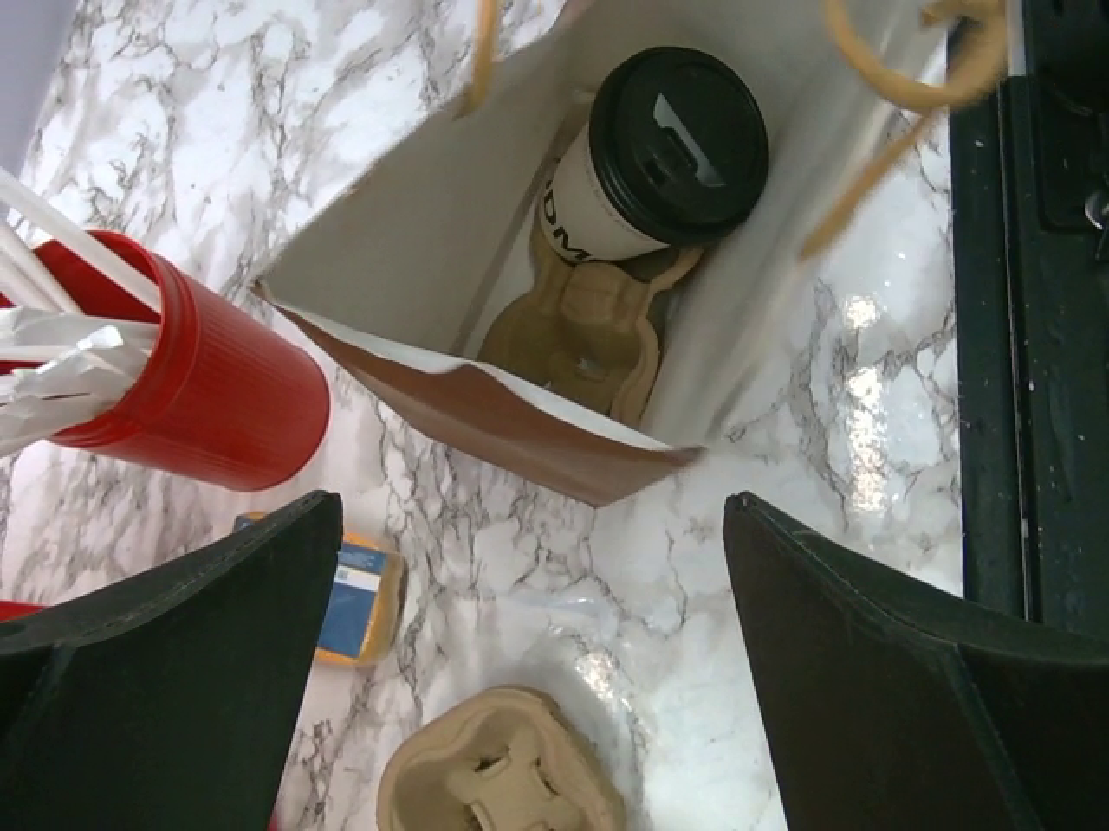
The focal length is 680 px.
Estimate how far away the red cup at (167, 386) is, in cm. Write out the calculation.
Real size ≈ 9.9 cm
Edge pixels: (148, 465), (195, 280)
Size in the image = √((195 - 148)² + (465 - 280)²) = 191 px
Distance = focal length · real size / size in the image = 680 · 9.9 / 191 = 35.2 cm
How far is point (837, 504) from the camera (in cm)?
38.4
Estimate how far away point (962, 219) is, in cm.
41.5
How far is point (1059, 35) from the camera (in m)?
0.42
